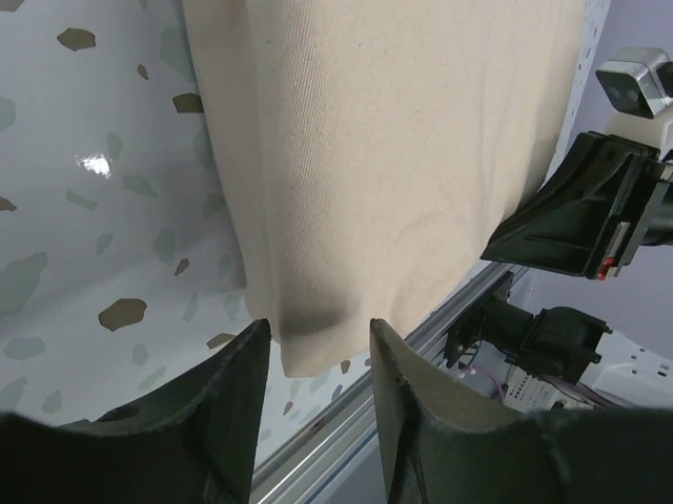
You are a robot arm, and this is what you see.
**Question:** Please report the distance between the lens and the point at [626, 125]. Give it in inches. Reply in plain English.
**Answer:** The camera sees the point at [626, 125] at a depth of 11.8 inches.

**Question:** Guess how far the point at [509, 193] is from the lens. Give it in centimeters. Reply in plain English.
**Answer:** The point at [509, 193] has a depth from the camera of 29.5 centimeters.

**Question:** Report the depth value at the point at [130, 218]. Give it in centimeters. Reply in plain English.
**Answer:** The depth of the point at [130, 218] is 15.6 centimeters.

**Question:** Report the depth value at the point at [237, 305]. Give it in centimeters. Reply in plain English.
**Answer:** The point at [237, 305] lies at roughly 21.7 centimeters from the camera.

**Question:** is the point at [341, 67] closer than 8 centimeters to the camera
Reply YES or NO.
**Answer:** NO

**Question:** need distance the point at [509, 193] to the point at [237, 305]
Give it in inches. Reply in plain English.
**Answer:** The point at [509, 193] and the point at [237, 305] sit about 8.1 inches from each other.

